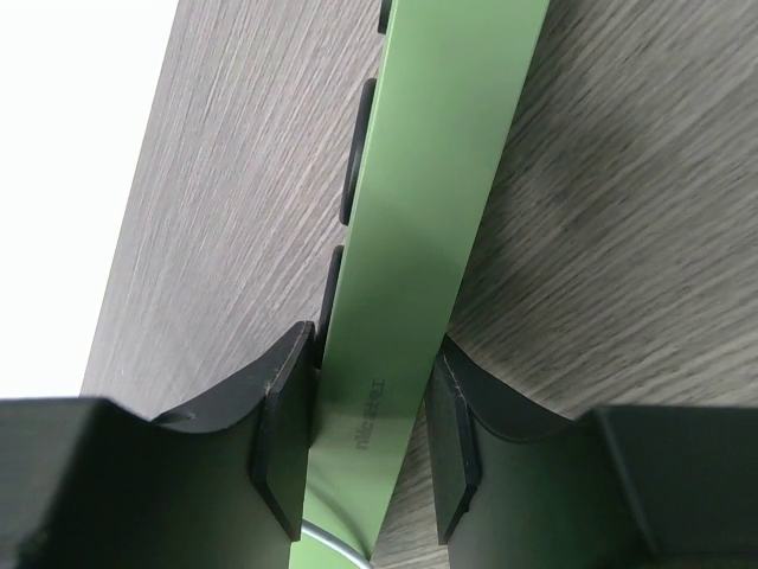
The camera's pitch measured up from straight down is 46°.
